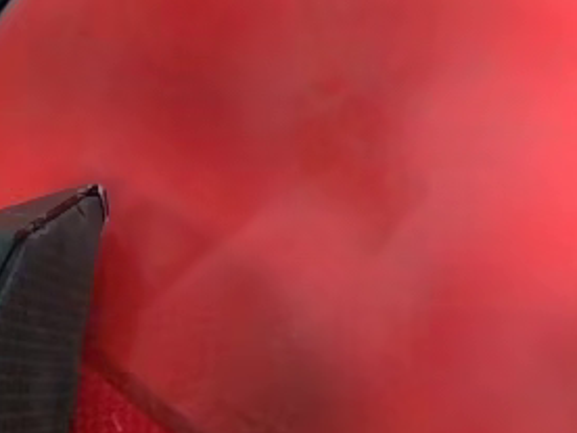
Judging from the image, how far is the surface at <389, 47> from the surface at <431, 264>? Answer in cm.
3.3

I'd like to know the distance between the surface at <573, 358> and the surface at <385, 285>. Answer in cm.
2.4

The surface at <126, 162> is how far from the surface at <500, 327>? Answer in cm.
5.4

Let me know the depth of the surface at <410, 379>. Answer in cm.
10.0

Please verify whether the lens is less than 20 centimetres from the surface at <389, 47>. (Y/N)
Y

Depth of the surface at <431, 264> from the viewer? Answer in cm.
10.5

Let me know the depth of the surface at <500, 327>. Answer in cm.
10.2

